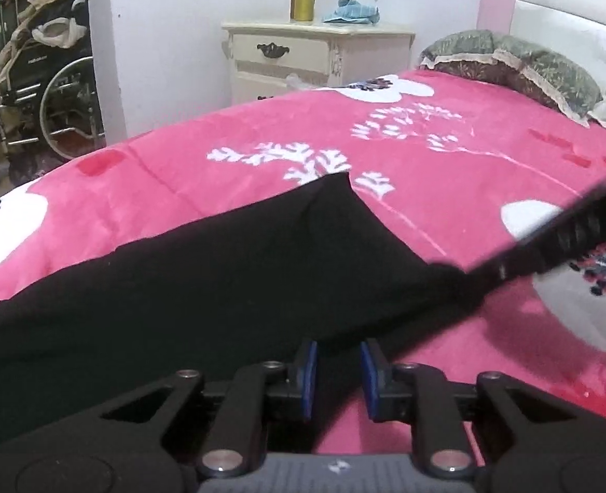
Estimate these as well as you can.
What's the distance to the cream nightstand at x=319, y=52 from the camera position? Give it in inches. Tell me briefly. Estimated at 39.5 in.
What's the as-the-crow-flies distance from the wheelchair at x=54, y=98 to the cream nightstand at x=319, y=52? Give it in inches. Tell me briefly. Somewhere around 44.8 in.
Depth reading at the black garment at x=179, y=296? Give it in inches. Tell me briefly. 8.0 in, roughly.
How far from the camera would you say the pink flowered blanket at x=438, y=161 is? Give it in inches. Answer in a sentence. That's 14.3 in.
